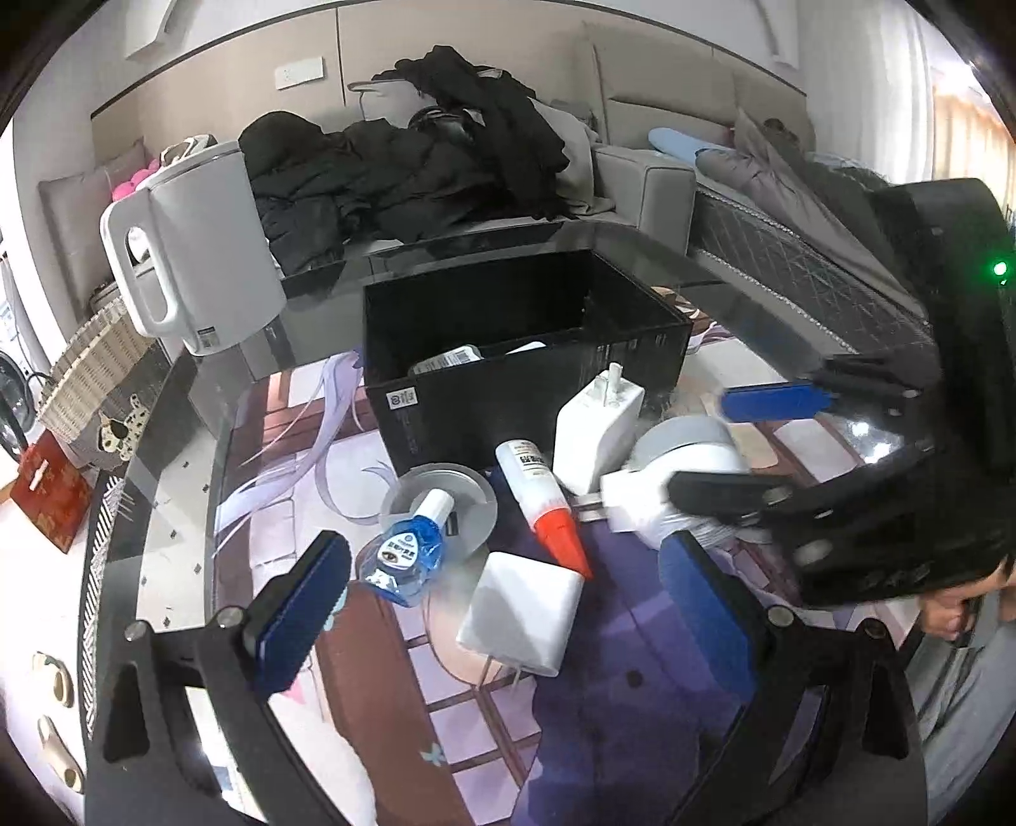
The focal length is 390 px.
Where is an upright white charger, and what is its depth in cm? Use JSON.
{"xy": [597, 433], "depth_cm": 16.6}
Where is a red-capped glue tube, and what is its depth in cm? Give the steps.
Location: (543, 509)
Endpoints: (526, 520), (566, 500)
Size in pixels = sqrt((566 - 526)^2 + (520 - 500)^2) = 45 px
Actual size: about 2.1 cm
Distance from the camera = focal length * actual size / size in pixels = 390 * 2.1 / 45 = 18.2 cm
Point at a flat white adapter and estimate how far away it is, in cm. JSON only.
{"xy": [521, 614], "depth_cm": 13.5}
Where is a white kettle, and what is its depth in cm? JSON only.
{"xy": [197, 255], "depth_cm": 27.7}
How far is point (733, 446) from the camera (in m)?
0.16
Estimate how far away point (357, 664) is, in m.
0.14
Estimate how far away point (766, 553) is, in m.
0.17
